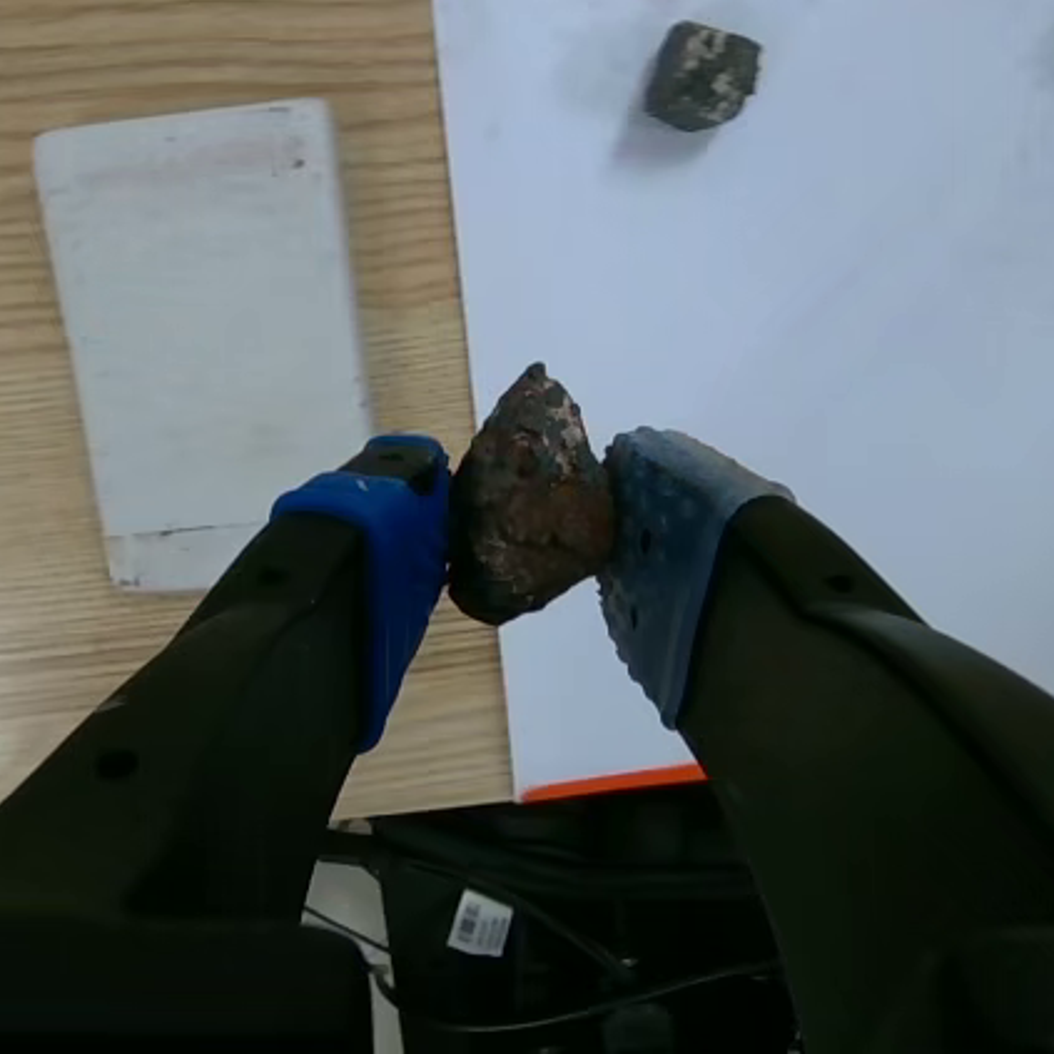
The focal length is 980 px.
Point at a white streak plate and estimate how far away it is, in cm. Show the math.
Position in the image: (205, 332)
Edges: (72, 367), (356, 330)
Size in pixels = √((356 - 72)² + (367 - 330)²) = 286 px
True size ≈ 5.9 cm
Distance = focal length × true size / size in pixels = 980 × 5.9 / 286 = 20.2 cm
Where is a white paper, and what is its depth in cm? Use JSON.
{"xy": [878, 282], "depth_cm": 21.6}
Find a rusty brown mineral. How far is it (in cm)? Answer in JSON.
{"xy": [529, 497], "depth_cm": 12.0}
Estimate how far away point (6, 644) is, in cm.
22.9
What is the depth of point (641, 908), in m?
0.24
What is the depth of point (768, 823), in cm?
10.0
